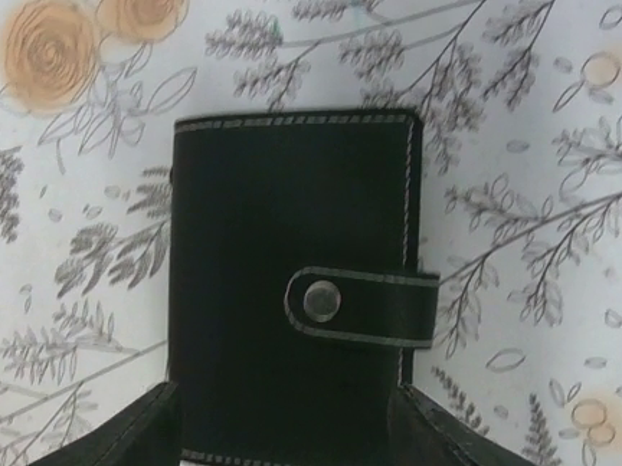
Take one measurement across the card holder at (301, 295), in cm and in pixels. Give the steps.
True size ≈ 7.9 cm
Opposite edges: (170, 296), (435, 296)
Apparent size = 435 - 170 = 265 px
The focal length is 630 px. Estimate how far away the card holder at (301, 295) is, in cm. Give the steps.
Depth = focal length · true size / apparent size = 630 · 7.9 / 265 = 18.8 cm
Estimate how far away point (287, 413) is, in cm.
18.0
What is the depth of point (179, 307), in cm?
19.0
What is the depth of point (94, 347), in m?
0.220
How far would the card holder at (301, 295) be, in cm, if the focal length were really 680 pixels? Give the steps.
Depth = focal length · true size / apparent size = 680 · 7.9 / 265 = 20.3 cm
